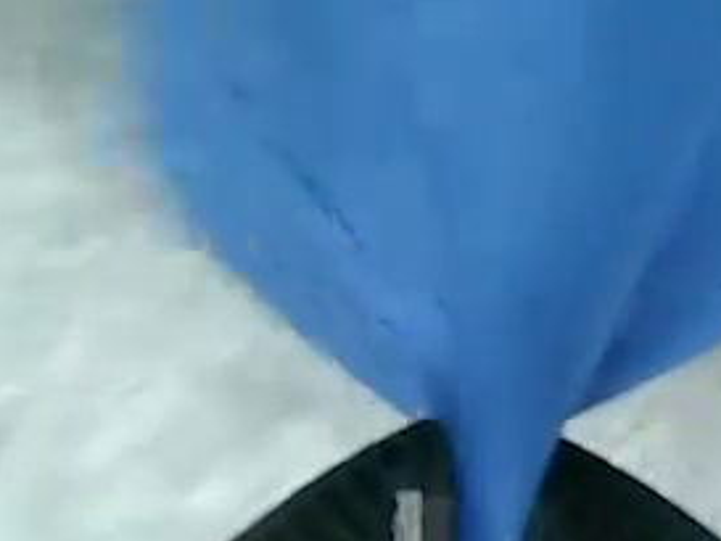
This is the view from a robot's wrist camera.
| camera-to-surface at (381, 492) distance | 5 in |
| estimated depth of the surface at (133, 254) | 5 in |
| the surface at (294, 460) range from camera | 6 in |
